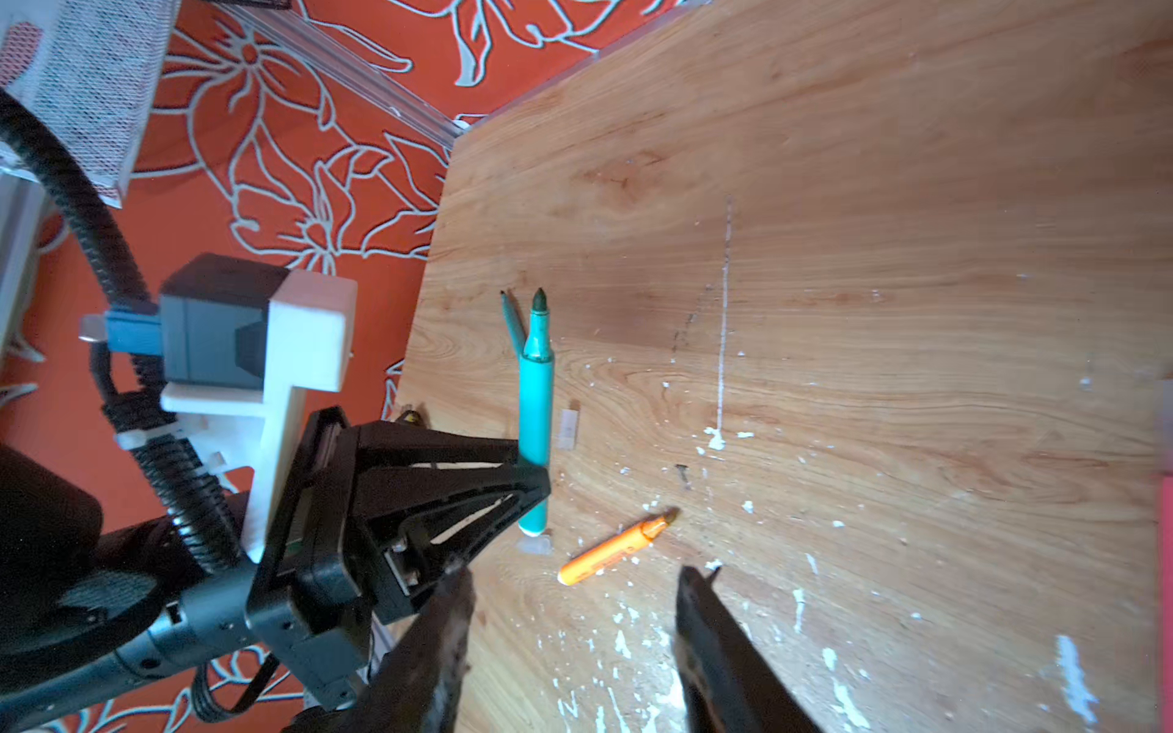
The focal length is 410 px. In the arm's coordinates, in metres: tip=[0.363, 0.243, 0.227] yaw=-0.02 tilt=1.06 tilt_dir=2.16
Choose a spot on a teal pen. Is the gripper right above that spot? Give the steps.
Teal pen: at (535, 362)
Going straight down, the gripper lands at: (829, 535)
Error right in the image ~ -0.047 m
Error up in the image ~ 0.068 m
Image right, in the arm's axes = (cos(yaw), sin(yaw)) = (cos(-0.02), sin(-0.02)) = (1.000, -0.020)
Image up, in the arm's axes = (-sin(yaw), cos(yaw)) = (0.020, 1.000)
Move = error right * image right + error up * image up = -0.047 * (1.000, -0.020) + 0.068 * (0.020, 1.000) = (-0.046, 0.069) m
Goal = tip + move = (0.363, 0.243) + (-0.046, 0.069) = (0.317, 0.312) m
Distance to move = sqrt((-0.046)**2 + 0.069**2) = 0.083 m
Lined up (within 0.02 m)? 0.083 >= 0.02, so no
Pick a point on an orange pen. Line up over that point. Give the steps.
Orange pen: at (637, 538)
Going straight down, the gripper lands at: (829, 535)
Error right in the image ~ -0.125 m
Error up in the image ~ -0.006 m
Image right, in the arm's axes = (cos(yaw), sin(yaw)) = (cos(-0.02), sin(-0.02)) = (1.000, -0.020)
Image up, in the arm's axes = (-sin(yaw), cos(yaw)) = (0.020, 1.000)
Move = error right * image right + error up * image up = -0.125 * (1.000, -0.020) + (-0.006) * (0.020, 1.000) = (-0.125, -0.004) m
Goal = tip + move = (0.363, 0.243) + (-0.125, -0.004) = (0.238, 0.239) m
Distance to move = sqrt((-0.125)**2 + (-0.004)**2) = 0.125 m
Lined up before moving (within 0.02 m)? 0.125 >= 0.02, so no
